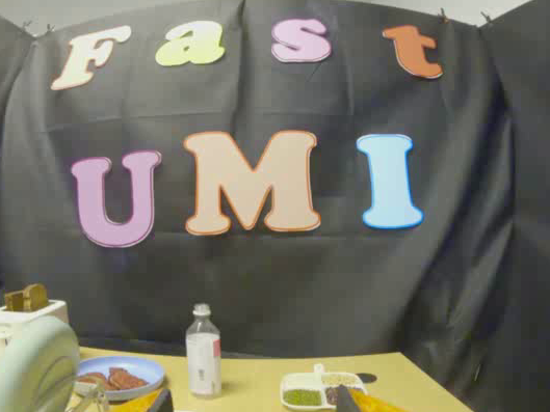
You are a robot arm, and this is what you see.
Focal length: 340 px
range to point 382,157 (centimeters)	91
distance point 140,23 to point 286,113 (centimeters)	77
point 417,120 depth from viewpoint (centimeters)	95
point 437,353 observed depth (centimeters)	76
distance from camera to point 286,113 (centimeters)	97
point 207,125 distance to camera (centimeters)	97
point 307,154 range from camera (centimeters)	94
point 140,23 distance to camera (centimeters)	108
